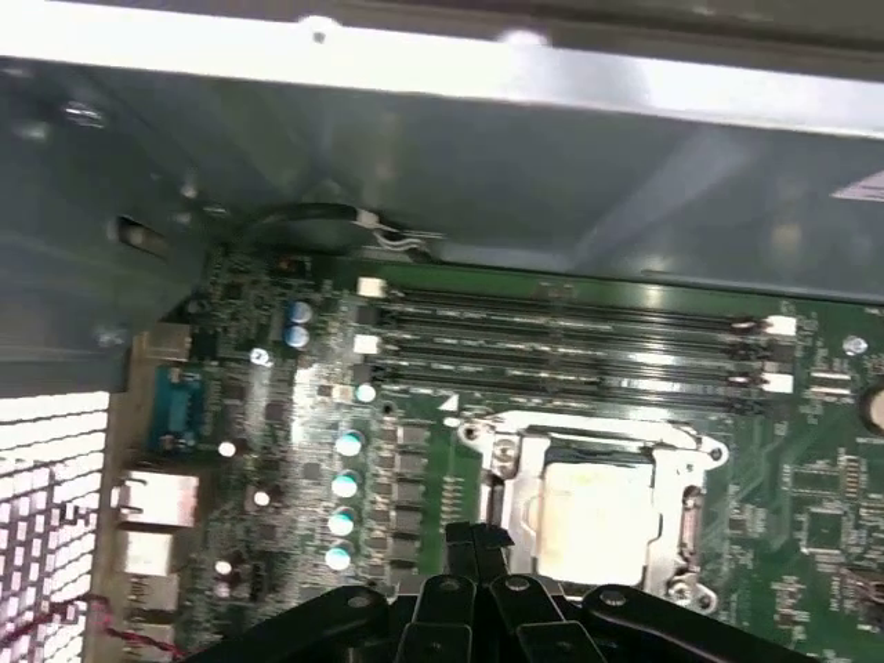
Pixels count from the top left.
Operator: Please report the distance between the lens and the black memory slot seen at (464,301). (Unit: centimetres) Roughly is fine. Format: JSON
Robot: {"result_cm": 21}
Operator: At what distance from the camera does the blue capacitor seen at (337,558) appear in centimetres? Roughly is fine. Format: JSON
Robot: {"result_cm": 20}
